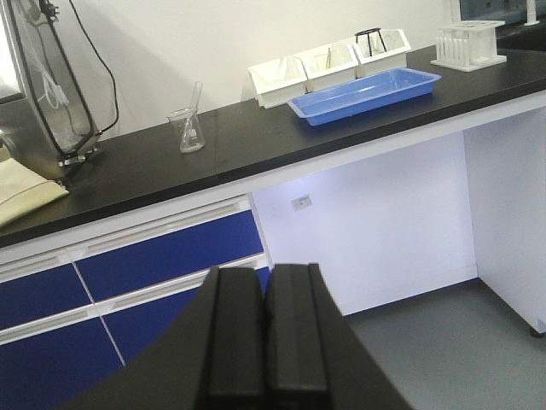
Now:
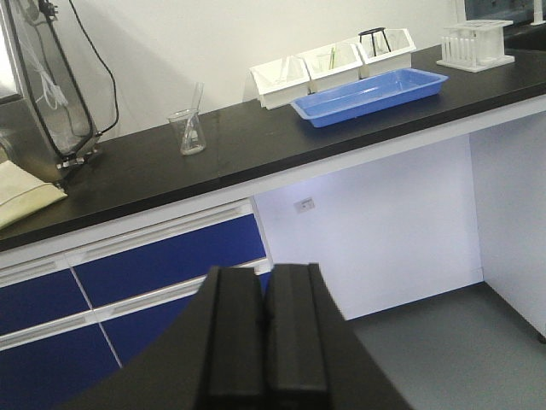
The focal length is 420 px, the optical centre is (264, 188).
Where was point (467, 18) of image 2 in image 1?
[462, 18]
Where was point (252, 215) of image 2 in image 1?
[249, 211]
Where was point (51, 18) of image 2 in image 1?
[52, 18]
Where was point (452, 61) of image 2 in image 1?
[446, 61]
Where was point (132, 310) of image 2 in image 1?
[133, 304]
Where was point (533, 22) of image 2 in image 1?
[527, 23]
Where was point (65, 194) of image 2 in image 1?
[66, 191]
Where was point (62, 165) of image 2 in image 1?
[64, 163]
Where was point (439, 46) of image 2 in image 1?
[434, 46]
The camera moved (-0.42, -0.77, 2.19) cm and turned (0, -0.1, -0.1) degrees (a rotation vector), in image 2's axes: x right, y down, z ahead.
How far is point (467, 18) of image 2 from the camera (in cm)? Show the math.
Same point in image 1: (462, 18)
Lens distortion: small
Corrected for the turn = (462, 18) rotated by (0, 0.1, 0.1) degrees = (463, 18)
Parallax in x = 463 − 467 = -4 px, too small to triangulate
Depth by eye ≈ 146.6 cm
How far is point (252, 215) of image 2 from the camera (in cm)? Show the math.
Same point in image 1: (249, 211)
Lens distortion: small
Corrected for the turn = (249, 211) rotated by (0, 0.1, 0.1) degrees = (250, 211)
Parallax in y = 211 − 215 = -4 px, too small to triangulate
Depth by eye ≈ 87.3 cm
